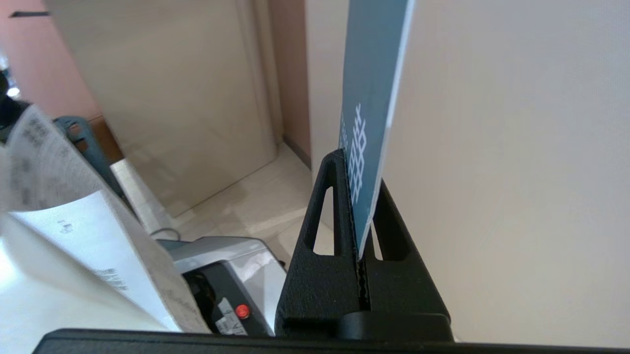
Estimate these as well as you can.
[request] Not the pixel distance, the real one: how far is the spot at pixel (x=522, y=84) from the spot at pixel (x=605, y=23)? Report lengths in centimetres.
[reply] In the real scene, the spot at pixel (x=522, y=84) and the spot at pixel (x=605, y=23) are separated by 8 centimetres, point to point.
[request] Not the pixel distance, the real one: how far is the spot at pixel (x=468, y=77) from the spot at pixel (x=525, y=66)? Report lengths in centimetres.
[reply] In the real scene, the spot at pixel (x=468, y=77) and the spot at pixel (x=525, y=66) are separated by 6 centimetres, point to point.
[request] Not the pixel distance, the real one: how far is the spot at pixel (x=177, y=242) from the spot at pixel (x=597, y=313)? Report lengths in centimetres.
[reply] In the real scene, the spot at pixel (x=177, y=242) and the spot at pixel (x=597, y=313) are separated by 80 centimetres, point to point.
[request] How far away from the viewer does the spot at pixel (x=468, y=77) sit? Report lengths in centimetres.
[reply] The camera sees the spot at pixel (x=468, y=77) at a depth of 35 centimetres.
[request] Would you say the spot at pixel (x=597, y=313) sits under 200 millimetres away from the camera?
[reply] no
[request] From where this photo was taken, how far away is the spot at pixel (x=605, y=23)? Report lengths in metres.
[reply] The spot at pixel (x=605, y=23) appears at a camera distance of 0.24 metres.
